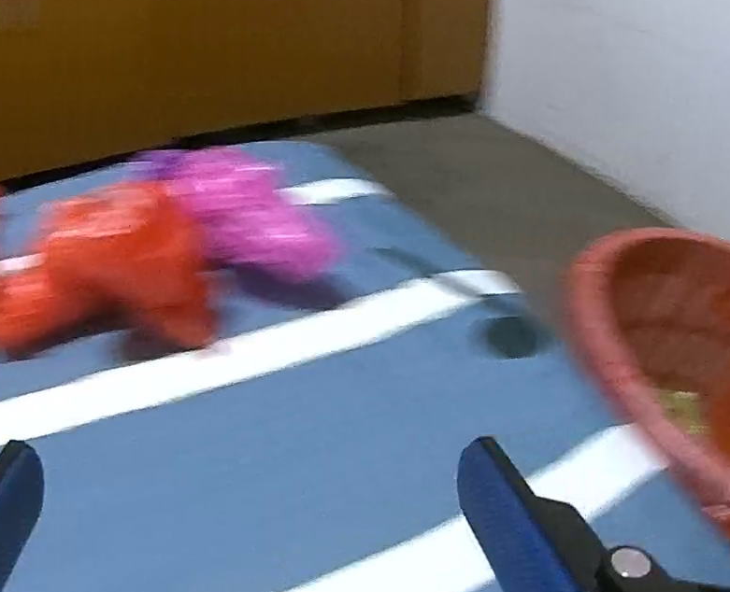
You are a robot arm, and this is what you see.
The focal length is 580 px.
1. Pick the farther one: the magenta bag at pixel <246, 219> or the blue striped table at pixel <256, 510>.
magenta bag
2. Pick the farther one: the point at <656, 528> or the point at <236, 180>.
point at <236, 180>
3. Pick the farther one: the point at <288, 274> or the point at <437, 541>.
point at <288, 274>
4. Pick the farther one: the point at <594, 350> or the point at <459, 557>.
point at <594, 350>
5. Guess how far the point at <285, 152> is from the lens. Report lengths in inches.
18.0
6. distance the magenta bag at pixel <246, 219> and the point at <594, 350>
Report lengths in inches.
7.4
